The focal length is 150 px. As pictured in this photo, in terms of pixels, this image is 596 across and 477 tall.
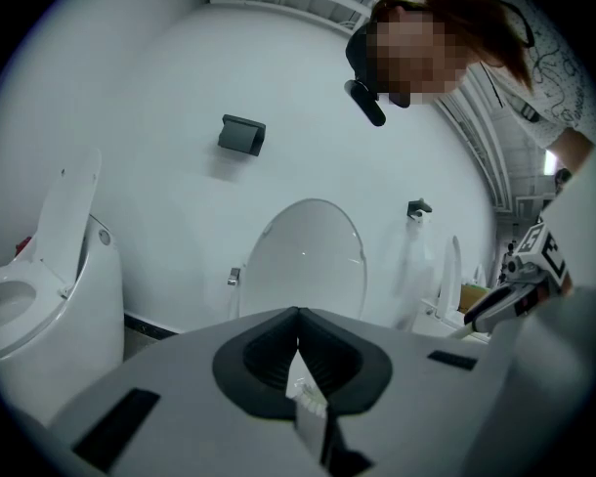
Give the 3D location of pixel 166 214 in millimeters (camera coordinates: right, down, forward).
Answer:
(-557, -102, 496)

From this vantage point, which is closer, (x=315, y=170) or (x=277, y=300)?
(x=277, y=300)

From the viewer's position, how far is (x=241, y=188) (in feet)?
1.884

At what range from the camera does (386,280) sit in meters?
0.836

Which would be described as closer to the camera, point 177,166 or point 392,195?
point 177,166

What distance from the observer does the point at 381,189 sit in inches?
30.26

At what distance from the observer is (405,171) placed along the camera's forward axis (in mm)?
826

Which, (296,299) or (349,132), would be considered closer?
(296,299)

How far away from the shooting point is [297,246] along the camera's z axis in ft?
1.224

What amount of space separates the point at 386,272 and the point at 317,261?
0.683 meters

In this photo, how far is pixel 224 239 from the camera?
57.2 centimetres

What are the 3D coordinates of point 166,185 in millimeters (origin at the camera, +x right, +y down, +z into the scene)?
(-563, -229, 484)

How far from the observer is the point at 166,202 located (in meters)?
0.492

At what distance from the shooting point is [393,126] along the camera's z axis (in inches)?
30.56

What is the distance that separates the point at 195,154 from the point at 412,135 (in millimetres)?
1450

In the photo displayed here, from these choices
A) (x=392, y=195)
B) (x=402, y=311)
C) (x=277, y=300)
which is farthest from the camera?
(x=402, y=311)

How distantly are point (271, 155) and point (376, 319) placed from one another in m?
1.134

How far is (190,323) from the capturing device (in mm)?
545

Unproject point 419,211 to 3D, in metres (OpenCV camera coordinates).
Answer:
(0.775, -0.170, 0.780)

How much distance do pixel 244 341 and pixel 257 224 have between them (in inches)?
22.47

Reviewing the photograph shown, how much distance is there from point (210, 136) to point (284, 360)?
78.2cm

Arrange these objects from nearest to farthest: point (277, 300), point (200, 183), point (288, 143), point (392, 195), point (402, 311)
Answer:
point (277, 300) → point (200, 183) → point (288, 143) → point (392, 195) → point (402, 311)

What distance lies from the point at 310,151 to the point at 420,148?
1008mm
